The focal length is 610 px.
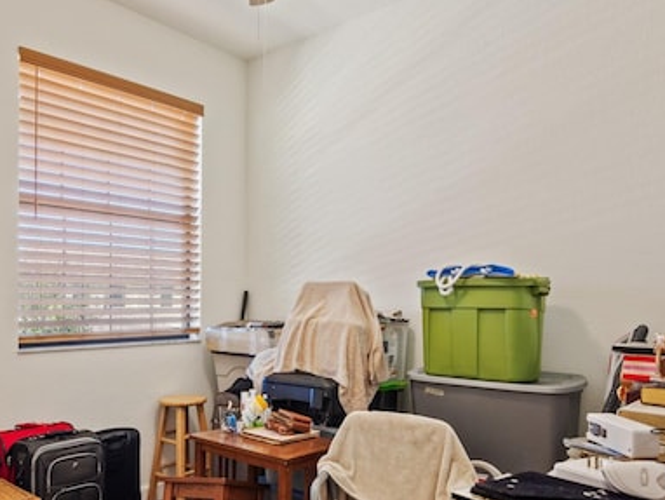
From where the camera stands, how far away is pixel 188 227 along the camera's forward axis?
3.88 metres

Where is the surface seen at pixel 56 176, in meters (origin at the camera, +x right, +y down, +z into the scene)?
(-1.47, -0.39, 3.13)

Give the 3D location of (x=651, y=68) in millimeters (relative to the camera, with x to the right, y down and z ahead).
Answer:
(1336, -755, 2832)

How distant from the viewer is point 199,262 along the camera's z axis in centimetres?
389

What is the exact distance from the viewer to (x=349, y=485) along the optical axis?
7.22 feet

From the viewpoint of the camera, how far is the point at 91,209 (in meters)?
3.29

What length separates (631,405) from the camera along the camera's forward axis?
5.51 ft

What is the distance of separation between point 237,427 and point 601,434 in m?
1.80

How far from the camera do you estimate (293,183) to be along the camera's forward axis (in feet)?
13.1

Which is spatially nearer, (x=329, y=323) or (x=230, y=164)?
(x=329, y=323)

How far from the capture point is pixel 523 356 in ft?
8.54

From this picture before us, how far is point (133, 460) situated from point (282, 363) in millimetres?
982

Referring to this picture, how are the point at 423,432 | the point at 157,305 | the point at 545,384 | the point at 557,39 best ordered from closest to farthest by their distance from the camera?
the point at 423,432 → the point at 545,384 → the point at 557,39 → the point at 157,305

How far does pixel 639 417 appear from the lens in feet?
4.90

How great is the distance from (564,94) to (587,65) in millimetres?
147

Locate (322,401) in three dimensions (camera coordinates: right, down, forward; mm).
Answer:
(-50, 719, 2833)

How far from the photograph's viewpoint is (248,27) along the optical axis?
384cm

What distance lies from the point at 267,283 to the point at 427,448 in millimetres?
2118

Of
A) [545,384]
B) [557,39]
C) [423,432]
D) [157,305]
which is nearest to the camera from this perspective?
[423,432]

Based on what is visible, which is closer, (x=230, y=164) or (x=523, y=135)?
(x=523, y=135)

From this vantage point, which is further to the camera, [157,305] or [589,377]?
[157,305]

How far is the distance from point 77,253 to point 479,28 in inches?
94.8

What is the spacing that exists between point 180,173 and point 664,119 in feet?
8.45
